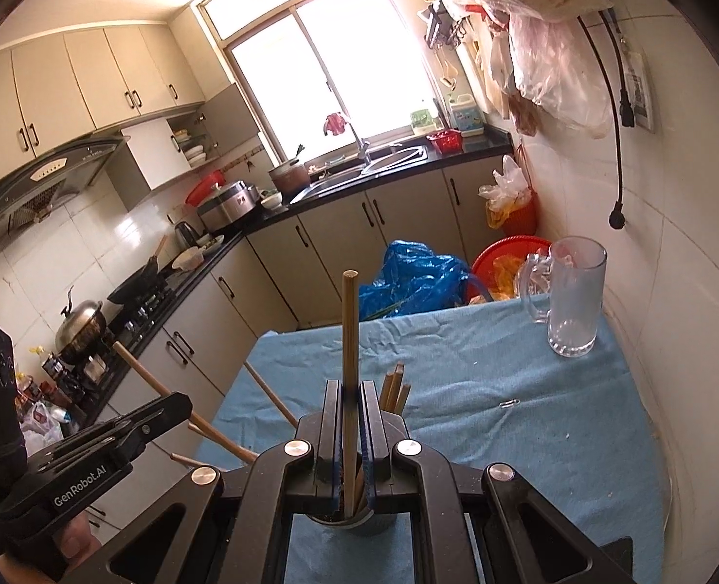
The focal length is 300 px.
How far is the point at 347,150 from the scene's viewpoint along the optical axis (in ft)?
5.929

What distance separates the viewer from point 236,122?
1.653m

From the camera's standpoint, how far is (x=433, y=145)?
1.298 meters

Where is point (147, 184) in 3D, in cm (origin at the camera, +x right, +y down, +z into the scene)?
(-110.0, -59.3, 120.7)

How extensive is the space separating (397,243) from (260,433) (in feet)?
2.220

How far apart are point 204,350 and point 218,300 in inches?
10.20

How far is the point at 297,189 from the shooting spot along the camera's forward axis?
1711mm

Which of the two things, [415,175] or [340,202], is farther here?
[340,202]

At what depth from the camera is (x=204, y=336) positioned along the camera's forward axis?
3.852ft

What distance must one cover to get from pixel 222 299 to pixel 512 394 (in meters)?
1.313

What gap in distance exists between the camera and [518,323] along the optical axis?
43.0cm

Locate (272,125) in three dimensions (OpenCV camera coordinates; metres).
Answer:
(-0.574, -1.146, 1.750)

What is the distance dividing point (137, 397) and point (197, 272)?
2.099 ft

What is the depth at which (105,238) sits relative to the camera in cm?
117.2

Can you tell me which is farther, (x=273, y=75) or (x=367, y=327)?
(x=273, y=75)

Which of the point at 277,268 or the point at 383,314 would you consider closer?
the point at 383,314

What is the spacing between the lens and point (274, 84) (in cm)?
157.7

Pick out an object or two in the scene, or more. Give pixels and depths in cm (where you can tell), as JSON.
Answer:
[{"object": "paperclip", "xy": [512, 403], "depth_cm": 32.5}, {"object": "glass mug", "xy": [575, 296]}]
